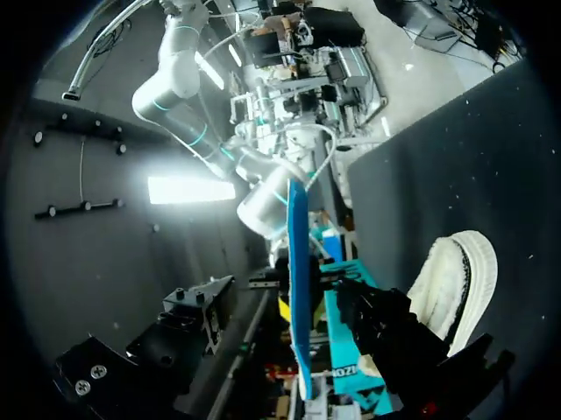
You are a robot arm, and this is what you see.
The surface at (347,118) is at a depth of 8 ft.
Of the two, the surface at (133,178) and the insole located at (294,281), the one nearest the camera is the insole located at (294,281).
Between the surface at (372,131) and the surface at (252,258), the one that lies farther from the camera is the surface at (252,258).
